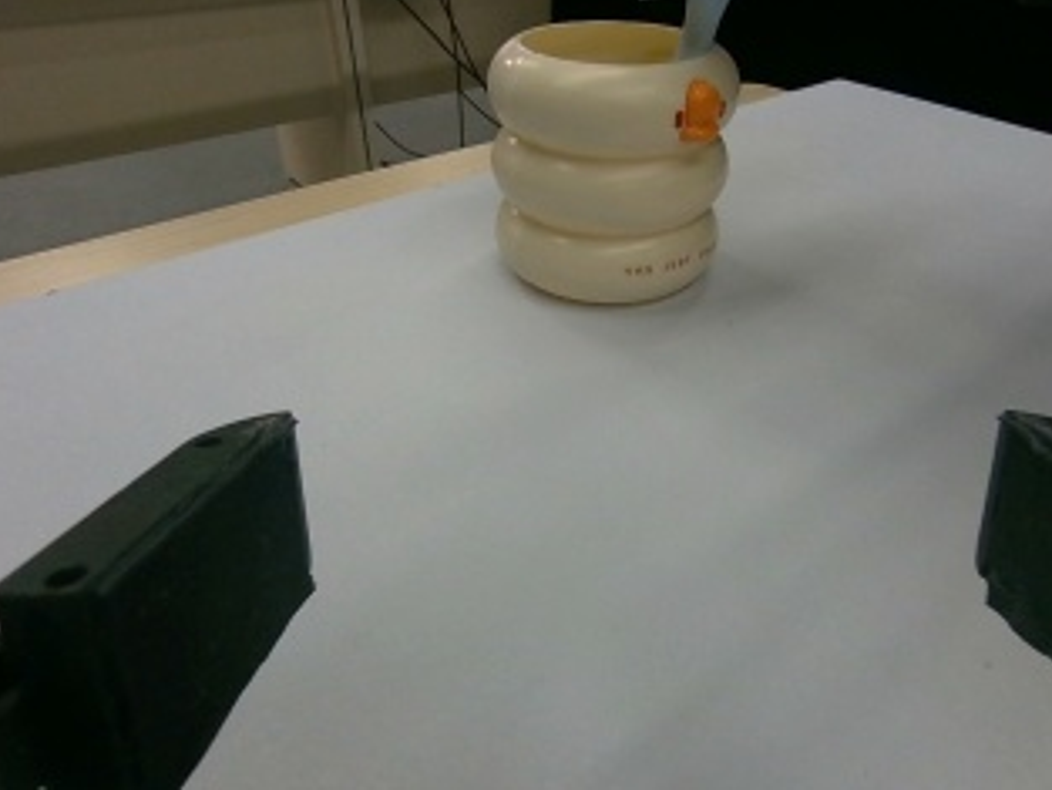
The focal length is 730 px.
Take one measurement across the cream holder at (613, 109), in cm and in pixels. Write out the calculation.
True size ≈ 9.7 cm
Opposite edges: (492, 161), (724, 161)
Apparent size = 724 - 492 = 232 px
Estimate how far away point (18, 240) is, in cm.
179.9
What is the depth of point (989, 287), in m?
0.348
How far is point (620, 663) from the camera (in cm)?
18.5
